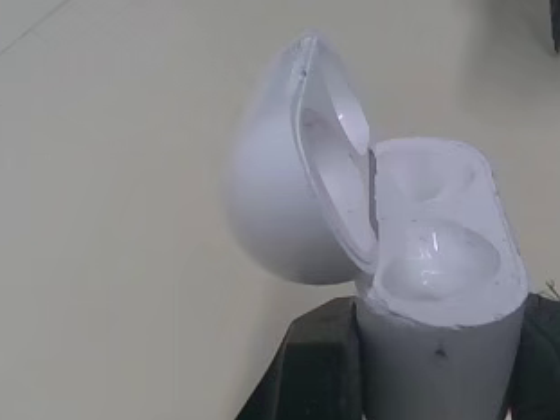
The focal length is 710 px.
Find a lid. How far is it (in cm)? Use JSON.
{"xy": [301, 211], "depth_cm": 8.6}
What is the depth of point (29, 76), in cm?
31.4
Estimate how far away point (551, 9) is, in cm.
30.7
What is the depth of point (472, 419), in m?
0.087
